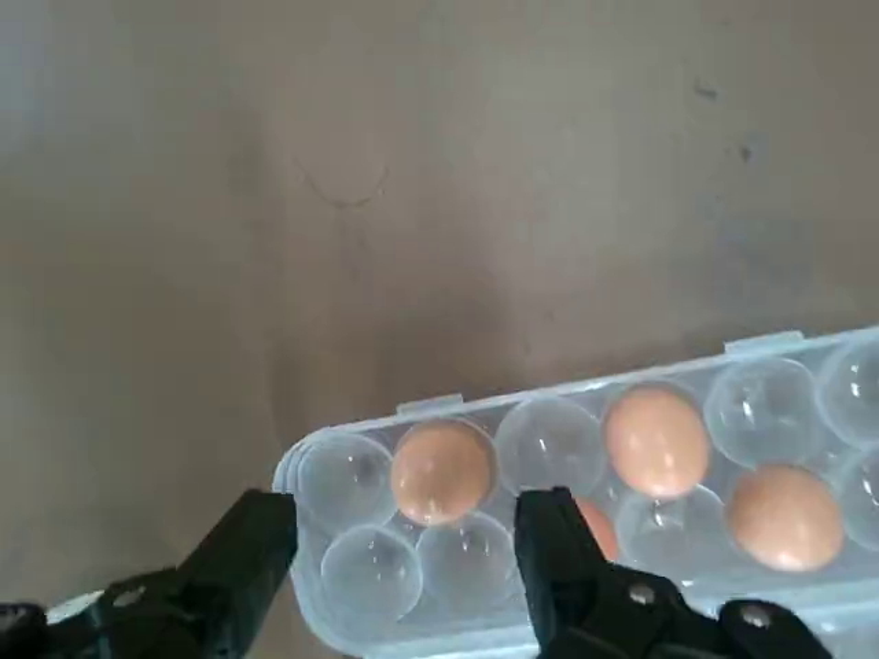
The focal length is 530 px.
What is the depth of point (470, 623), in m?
0.255
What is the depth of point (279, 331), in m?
0.274
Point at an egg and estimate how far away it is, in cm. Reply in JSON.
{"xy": [783, 511], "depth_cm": 21.6}
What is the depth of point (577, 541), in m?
0.106
